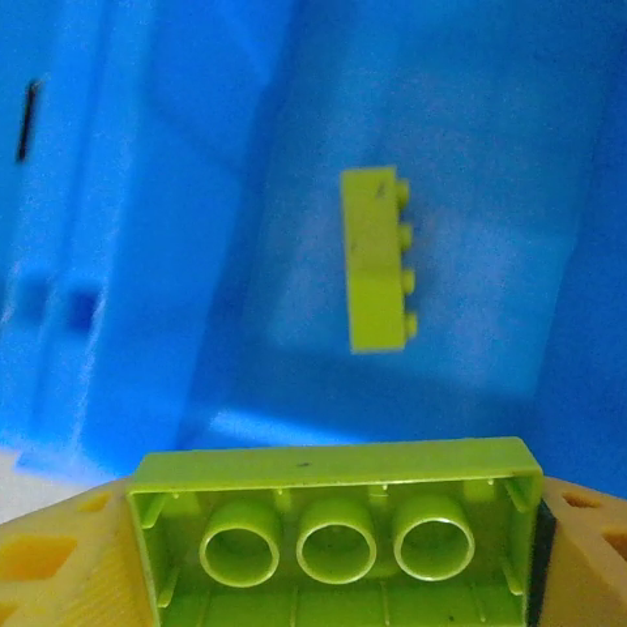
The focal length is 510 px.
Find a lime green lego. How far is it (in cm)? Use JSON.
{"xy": [406, 534], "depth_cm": 8.6}
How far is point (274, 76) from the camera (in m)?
0.195
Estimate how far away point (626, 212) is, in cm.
17.0
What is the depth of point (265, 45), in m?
0.180
